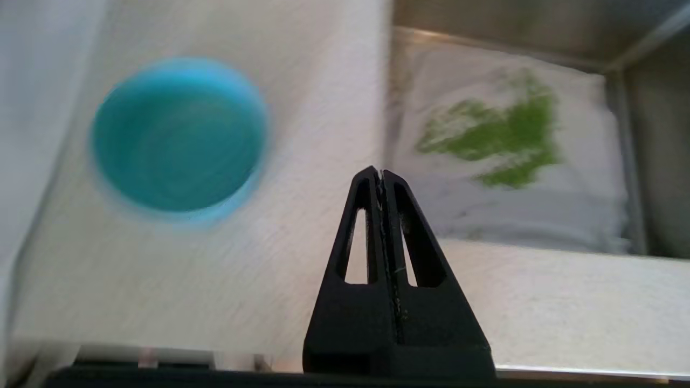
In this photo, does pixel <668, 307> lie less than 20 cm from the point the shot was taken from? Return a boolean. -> false
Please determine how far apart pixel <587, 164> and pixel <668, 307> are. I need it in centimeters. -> approx. 35.1 cm
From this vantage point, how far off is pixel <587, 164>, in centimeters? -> approx. 59.0 cm
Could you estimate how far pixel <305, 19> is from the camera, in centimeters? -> approx. 33.0 cm
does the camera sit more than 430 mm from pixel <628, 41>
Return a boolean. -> true
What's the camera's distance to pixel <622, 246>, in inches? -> approx. 21.9 in
